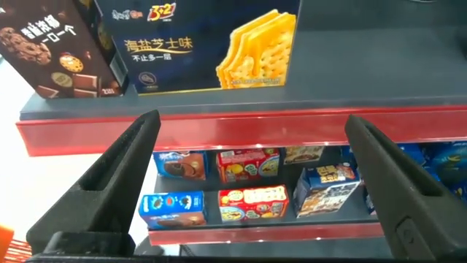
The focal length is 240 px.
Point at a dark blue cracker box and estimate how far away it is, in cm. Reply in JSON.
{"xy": [171, 210], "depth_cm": 47.7}
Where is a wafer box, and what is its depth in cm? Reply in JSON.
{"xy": [213, 46], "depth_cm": 19.3}
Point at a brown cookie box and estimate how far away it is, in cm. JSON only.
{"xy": [49, 47], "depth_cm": 18.8}
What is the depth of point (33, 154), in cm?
23.9
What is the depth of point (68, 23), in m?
0.174
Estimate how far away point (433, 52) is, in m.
0.278
